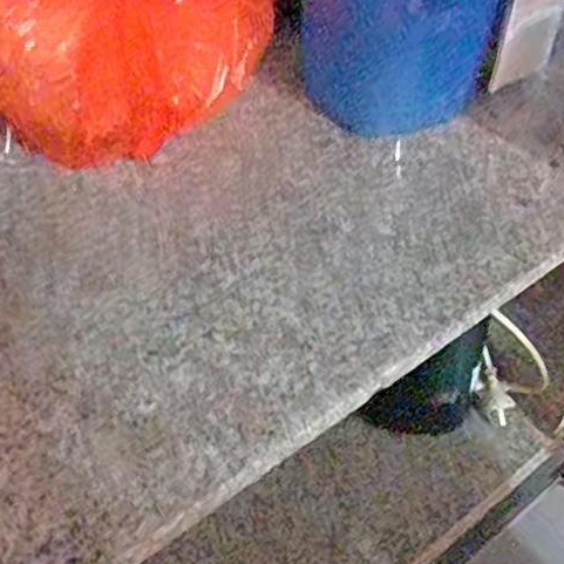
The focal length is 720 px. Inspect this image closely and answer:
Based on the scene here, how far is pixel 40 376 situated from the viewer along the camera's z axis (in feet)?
1.116

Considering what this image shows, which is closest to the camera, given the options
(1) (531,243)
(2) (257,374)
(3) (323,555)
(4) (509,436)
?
(2) (257,374)

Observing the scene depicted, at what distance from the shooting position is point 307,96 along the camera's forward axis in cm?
50.2

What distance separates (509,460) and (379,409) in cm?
15.0

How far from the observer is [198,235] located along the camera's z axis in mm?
410

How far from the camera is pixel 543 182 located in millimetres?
444

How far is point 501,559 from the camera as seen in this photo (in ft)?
2.225

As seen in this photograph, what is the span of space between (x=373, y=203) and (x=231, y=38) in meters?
0.125

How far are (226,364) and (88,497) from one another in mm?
89

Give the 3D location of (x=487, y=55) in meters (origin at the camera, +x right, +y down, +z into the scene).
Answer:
(0.132, -0.143, 0.469)

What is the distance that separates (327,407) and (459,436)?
42.8 cm

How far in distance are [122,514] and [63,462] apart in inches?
1.48

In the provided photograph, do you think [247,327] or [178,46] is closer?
[247,327]

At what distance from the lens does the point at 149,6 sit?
42.1cm

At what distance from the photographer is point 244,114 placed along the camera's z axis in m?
0.492

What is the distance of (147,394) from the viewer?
0.333 m

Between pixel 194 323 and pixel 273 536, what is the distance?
36.7cm

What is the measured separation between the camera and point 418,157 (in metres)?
0.463

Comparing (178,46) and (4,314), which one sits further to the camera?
(178,46)

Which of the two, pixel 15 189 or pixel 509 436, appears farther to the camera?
pixel 509 436

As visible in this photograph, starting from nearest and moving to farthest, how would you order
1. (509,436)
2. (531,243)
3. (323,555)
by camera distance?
(531,243), (323,555), (509,436)

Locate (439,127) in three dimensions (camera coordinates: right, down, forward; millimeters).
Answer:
(104, -101, 481)

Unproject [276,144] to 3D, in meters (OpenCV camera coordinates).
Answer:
(-0.003, -0.086, 0.470)
